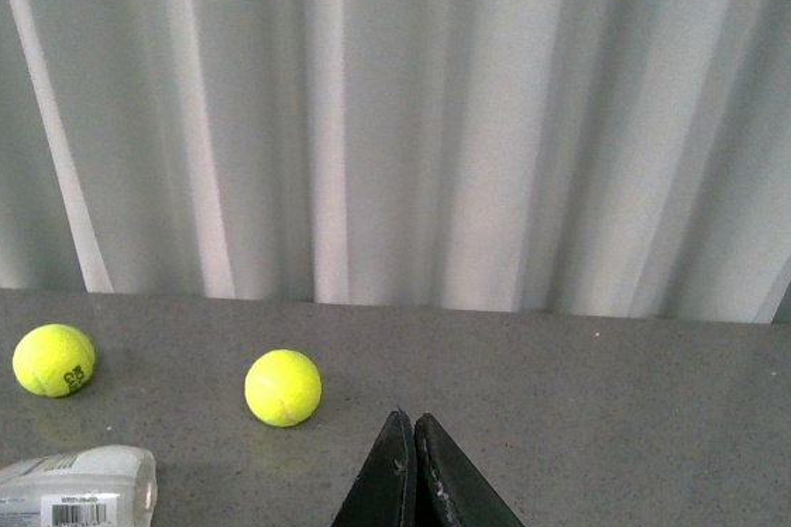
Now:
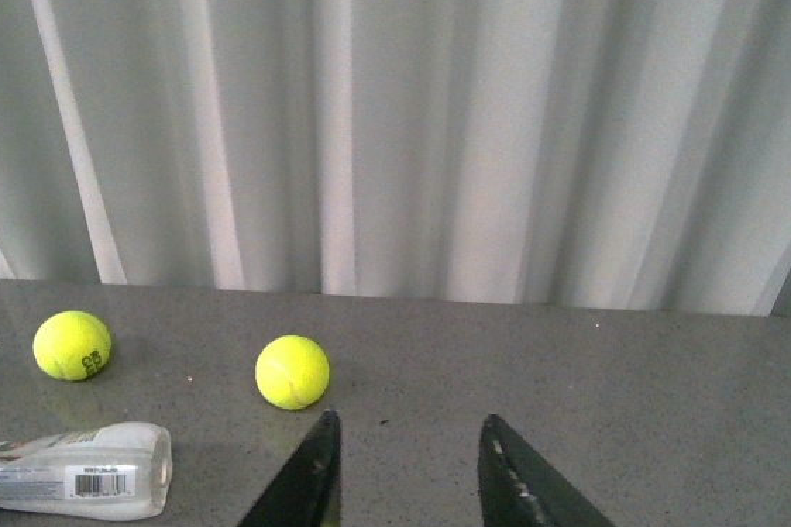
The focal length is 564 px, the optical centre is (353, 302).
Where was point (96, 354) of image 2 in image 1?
[79, 369]
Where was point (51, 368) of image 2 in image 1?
[32, 384]
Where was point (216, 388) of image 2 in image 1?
[204, 403]
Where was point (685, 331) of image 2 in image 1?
[687, 340]
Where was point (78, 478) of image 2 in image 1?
[55, 508]
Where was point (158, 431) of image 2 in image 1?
[141, 455]
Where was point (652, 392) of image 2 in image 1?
[654, 405]
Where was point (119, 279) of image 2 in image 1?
[105, 288]
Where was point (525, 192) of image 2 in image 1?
[523, 198]
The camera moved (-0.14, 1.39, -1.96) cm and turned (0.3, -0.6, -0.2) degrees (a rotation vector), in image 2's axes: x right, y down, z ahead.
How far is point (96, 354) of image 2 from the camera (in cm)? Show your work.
In image 1: (79, 369)
Lens distortion: small
Corrected for the turn = (79, 369) rotated by (-0.3, 0.6, 0.2) degrees = (86, 371)
Shift in y = 371 - 354 = 17 px
Pixels from centre = 371 - 302 = 69 px
Depth = (focal length * move down - pixels from centre * move ahead) / shift = (564 * 1.39 - 69 * (-1.96)) / 17 = (783.96 - (-135.24)) / 17 = 919.2 / 17 = 54.1 cm
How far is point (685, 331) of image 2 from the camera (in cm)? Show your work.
In image 1: (687, 340)
Lens distortion: small
Corrected for the turn = (687, 340) rotated by (-0.3, 0.6, 0.2) degrees = (695, 344)
Shift in y = 344 - 331 = 13 px
Pixels from centre = 344 - 302 = 42 px
Depth = (focal length * move down - pixels from centre * move ahead) / shift = (564 * 1.39 - 42 * (-1.96)) / 13 = (783.96 - (-82.32)) / 13 = 866.28 / 13 = 66.6 cm
